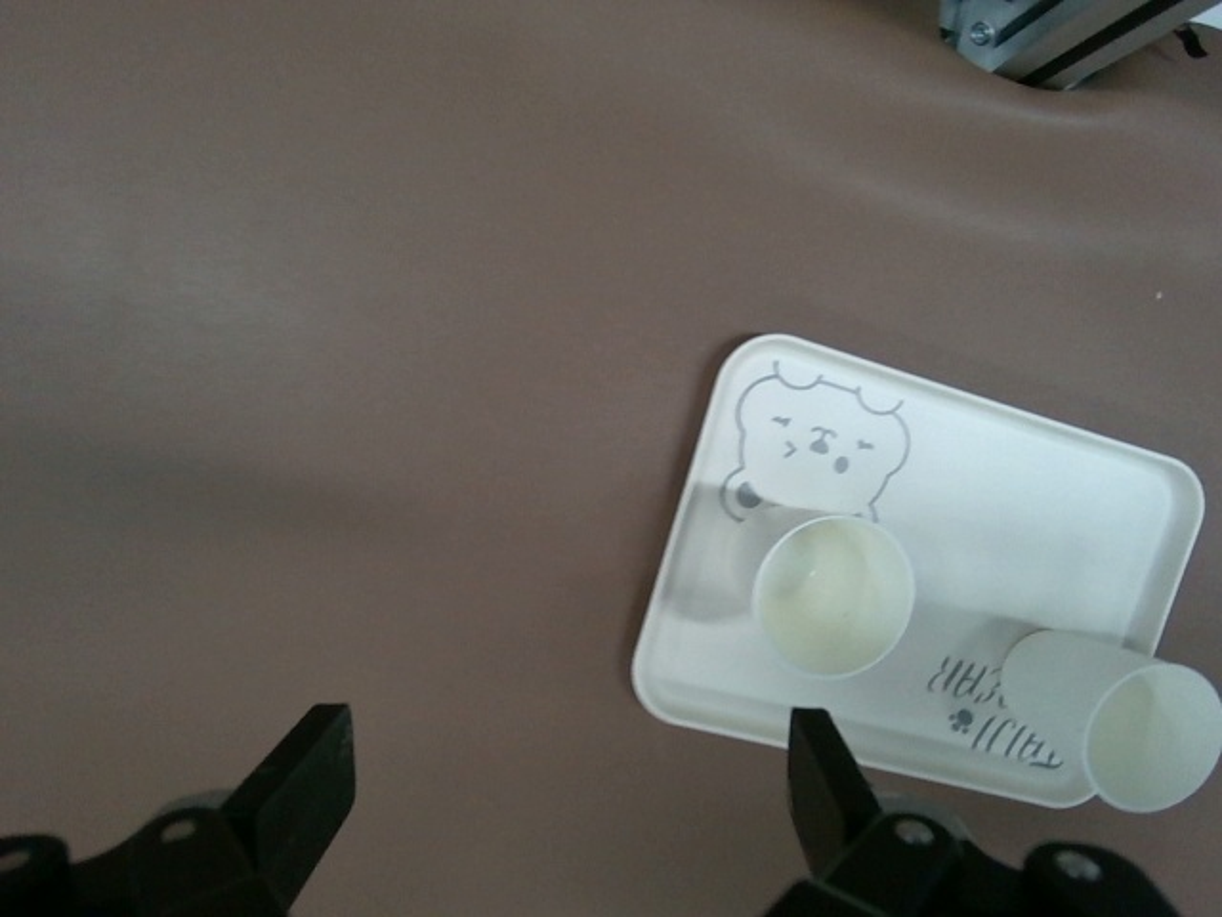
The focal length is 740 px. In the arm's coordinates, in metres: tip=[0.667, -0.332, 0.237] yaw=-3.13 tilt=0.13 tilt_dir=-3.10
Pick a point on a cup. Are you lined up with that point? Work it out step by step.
Cup: at (1131, 715)
Spot straight below the gripper: (542, 546)
Offset right in the image ≈ 0.310 m
Offset up in the image ≈ -0.097 m
Image right, in the arm's axes = (cos(yaw), sin(yaw)) = (cos(-3.13), sin(-3.13)) = (-1.000, -0.012)
Image up, in the arm's axes = (-sin(yaw), cos(yaw)) = (0.012, -1.000)
Move = offset right * image right + offset up * image up = 0.310 * (-1.000, -0.012) + (-0.097) * (0.012, -1.000) = (-0.311, 0.093) m
Target = tip + move = (0.667, -0.332) + (-0.311, 0.093) = (0.356, -0.239) m
Length of the move = sqrt((-0.311)^2 + 0.093^2) = 0.325 m
Lined up (within 0.02 m)? 0.325 >= 0.02, so no
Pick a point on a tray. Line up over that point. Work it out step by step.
Tray: at (1033, 524)
Spot straight below the gripper: (542, 546)
Offset right in the image ≈ 0.287 m
Offset up in the image ≈ 0.001 m
Image right, in the arm's axes = (cos(yaw), sin(yaw)) = (cos(-3.13), sin(-3.13)) = (-1.000, -0.012)
Image up, in the arm's axes = (-sin(yaw), cos(yaw)) = (0.012, -1.000)
Move = offset right * image right + offset up * image up = 0.287 * (-1.000, -0.012) + 0.001 * (0.012, -1.000) = (-0.287, -0.004) m
Target = tip + move = (0.667, -0.332) + (-0.287, -0.004) = (0.380, -0.336) m
Length of the move = sqrt((-0.287)^2 + (-0.004)^2) = 0.287 m
Lined up already (within 0.02 m)? 0.287 >= 0.02, so no
